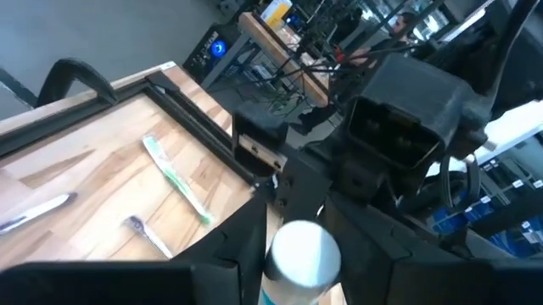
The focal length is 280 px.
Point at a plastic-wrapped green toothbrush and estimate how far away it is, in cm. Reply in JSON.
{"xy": [157, 152], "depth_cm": 49.4}
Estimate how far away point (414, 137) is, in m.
0.135
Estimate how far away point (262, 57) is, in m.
3.209
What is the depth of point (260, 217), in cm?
8.3
